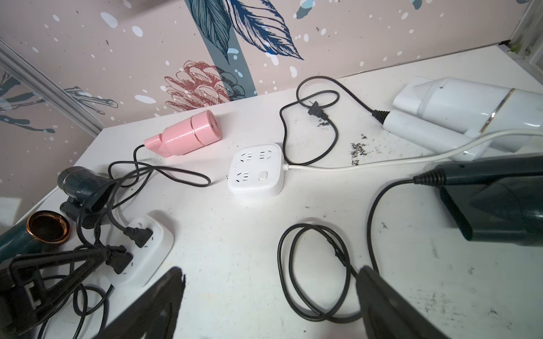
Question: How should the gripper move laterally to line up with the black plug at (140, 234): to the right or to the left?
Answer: left

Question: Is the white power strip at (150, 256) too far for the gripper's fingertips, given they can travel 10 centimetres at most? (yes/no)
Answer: yes

